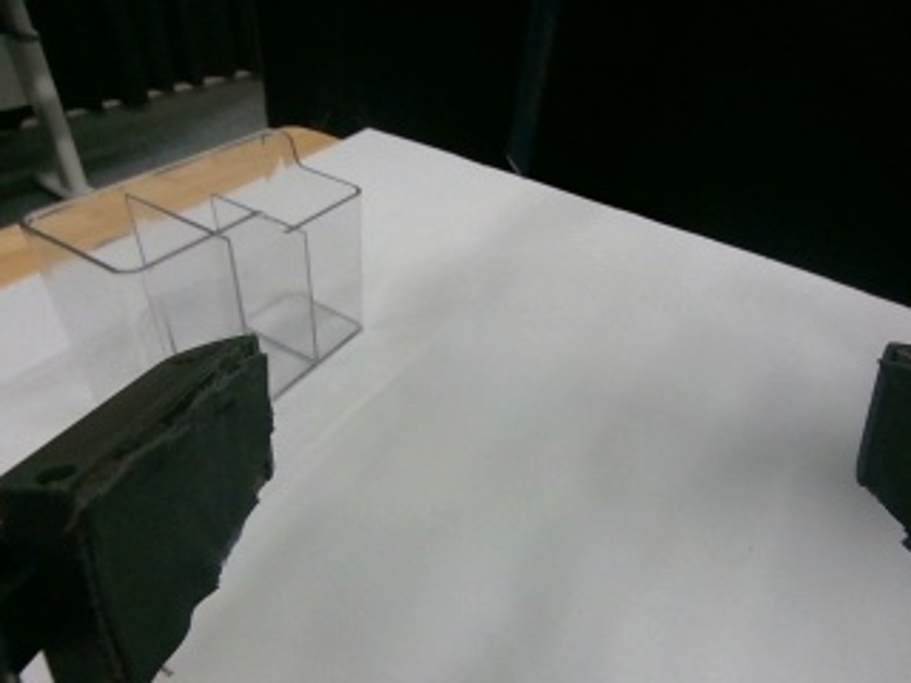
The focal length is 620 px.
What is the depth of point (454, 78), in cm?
106.3
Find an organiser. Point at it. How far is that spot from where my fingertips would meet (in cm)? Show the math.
Where the fingertips would meet: at (559, 383), depth ≈ 11.4 cm
Organiser: at (203, 254), depth ≈ 23.2 cm
Ahead = object depth − fingertip depth = 23.2 − 11.4 = 11.8 cm
Right of the fingertips ≈ -12.4 cm
Down from the fingertips ≈ -4.0 cm
Distance = √(ahead² + right² + down²) = √(11.8² + (-12.4)² + (-4.0)²) = 17.6 cm
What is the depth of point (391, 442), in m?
0.29
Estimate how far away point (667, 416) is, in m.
0.33
